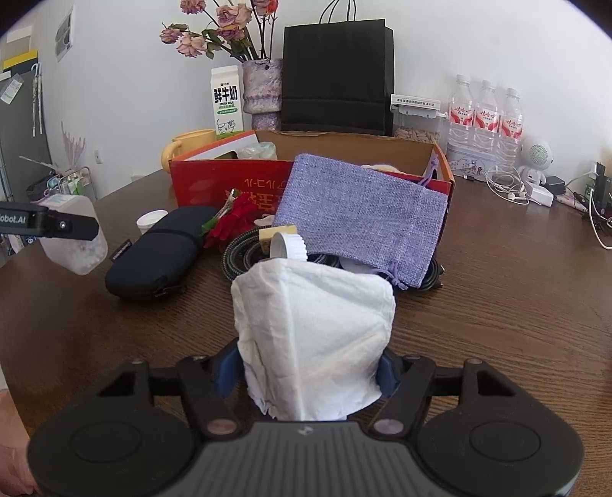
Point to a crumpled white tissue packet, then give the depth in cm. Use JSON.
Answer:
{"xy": [314, 329], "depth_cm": 10.5}

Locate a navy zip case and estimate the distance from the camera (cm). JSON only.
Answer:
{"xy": [157, 252], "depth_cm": 21.6}

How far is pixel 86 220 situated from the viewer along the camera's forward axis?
16.4cm

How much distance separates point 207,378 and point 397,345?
13.0 cm

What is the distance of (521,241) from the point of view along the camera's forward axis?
0.287 meters

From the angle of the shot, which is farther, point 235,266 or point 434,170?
point 434,170

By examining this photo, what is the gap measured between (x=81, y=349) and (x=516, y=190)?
679 millimetres

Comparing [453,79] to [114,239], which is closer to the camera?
[114,239]

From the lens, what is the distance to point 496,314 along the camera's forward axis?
0.622 ft

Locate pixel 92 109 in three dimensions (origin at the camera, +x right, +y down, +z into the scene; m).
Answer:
(-1.237, -0.960, 1.069)

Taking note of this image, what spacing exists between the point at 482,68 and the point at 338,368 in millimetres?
725

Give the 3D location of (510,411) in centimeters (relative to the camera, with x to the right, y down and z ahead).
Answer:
(5.0, 3.4, 5.1)

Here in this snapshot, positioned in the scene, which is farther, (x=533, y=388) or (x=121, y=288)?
(x=121, y=288)

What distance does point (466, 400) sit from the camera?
62mm

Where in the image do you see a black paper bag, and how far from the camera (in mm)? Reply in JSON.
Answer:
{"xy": [337, 73], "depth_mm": 511}

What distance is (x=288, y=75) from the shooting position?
21.92 inches

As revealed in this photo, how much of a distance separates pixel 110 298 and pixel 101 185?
173.8 centimetres

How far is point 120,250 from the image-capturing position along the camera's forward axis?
223 mm

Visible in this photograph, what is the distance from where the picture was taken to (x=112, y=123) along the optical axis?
1059 millimetres

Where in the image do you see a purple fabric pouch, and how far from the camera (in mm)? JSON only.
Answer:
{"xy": [363, 214], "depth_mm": 236}

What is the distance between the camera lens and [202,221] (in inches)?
10.42
